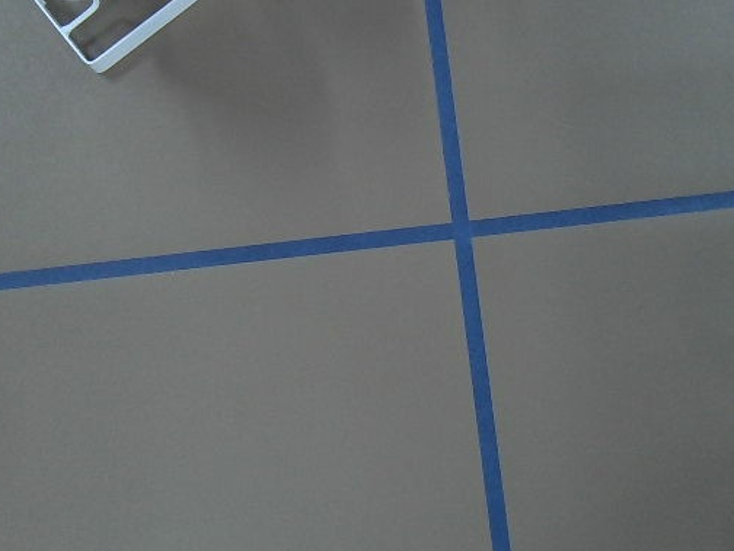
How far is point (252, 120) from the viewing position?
40.3 centimetres

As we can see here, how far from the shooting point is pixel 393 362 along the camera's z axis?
1.279ft

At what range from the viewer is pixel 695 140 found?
0.393m

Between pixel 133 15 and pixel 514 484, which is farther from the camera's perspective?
pixel 133 15

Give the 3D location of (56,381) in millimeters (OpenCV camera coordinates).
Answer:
(-180, 61, 396)

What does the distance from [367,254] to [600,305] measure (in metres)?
0.137

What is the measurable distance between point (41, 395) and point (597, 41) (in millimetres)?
387

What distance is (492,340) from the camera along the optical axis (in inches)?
15.31

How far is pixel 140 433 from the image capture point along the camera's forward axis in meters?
0.392

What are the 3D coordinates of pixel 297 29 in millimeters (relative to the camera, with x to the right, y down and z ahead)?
(-41, -147, 407)

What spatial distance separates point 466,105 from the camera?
0.399 m

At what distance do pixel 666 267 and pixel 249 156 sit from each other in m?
0.251

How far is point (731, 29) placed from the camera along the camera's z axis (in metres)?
0.397

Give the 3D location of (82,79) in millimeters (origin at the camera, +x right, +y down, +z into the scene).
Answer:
(-171, -118, 409)

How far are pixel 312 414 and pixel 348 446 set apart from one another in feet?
0.091

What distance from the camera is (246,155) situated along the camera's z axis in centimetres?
40.2

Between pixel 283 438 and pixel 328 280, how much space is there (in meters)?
0.094

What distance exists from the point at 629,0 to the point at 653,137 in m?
0.084

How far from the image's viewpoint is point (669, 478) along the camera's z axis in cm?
37.9
